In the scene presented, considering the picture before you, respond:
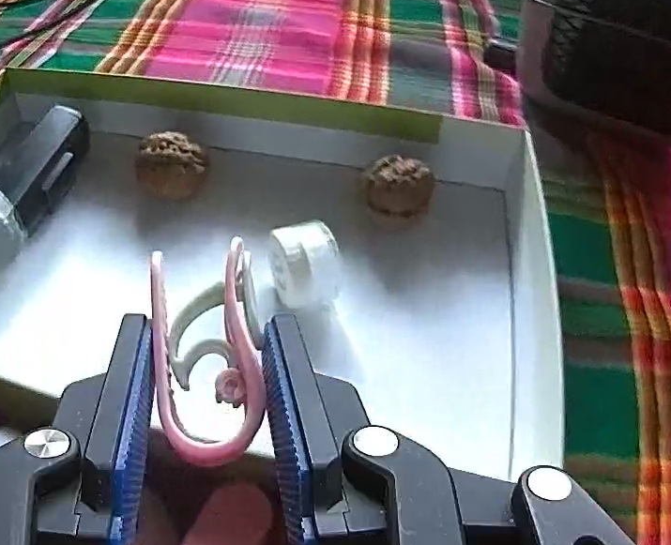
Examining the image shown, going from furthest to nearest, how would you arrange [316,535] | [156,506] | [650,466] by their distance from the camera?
[650,466]
[156,506]
[316,535]

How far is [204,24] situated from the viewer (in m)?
0.317

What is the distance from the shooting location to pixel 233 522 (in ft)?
0.455

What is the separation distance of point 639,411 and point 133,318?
18.1cm

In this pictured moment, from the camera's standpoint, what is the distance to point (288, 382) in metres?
0.101

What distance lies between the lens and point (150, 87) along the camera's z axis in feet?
0.751

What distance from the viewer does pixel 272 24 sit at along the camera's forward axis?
32.2 centimetres

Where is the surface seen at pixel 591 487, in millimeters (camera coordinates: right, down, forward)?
(90, 74, 174)

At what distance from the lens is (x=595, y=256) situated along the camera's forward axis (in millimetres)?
235

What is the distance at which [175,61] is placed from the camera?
0.959 feet

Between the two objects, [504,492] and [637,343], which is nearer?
[504,492]

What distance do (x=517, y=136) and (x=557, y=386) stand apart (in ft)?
0.372

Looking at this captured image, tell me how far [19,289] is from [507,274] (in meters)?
0.189

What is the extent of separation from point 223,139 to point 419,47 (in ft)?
0.456

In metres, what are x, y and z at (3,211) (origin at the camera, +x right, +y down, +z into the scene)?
(-0.121, -0.020, 0.186)

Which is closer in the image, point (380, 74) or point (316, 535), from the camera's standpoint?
point (316, 535)

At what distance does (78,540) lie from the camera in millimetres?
66

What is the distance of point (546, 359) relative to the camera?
0.169 m

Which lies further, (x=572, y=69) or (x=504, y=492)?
(x=572, y=69)

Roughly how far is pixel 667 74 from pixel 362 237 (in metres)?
0.177

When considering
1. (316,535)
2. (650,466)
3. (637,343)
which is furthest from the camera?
(637,343)

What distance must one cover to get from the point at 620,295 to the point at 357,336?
0.383ft

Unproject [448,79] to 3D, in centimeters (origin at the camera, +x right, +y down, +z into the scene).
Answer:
(6.5, -10.3, 30.2)
